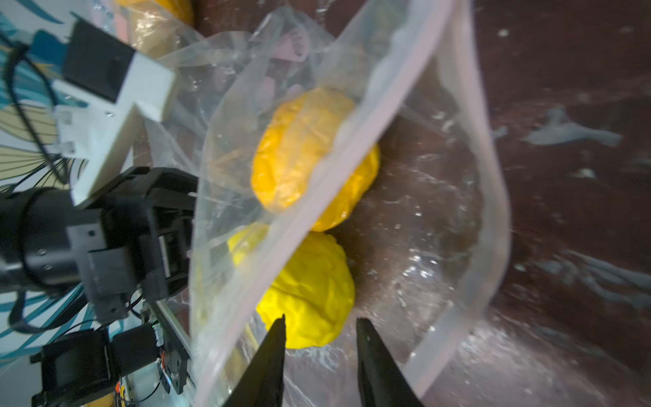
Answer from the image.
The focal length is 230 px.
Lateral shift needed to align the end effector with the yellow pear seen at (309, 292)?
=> Left: 0.6 centimetres
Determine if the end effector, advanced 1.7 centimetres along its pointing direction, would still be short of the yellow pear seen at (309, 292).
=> Yes
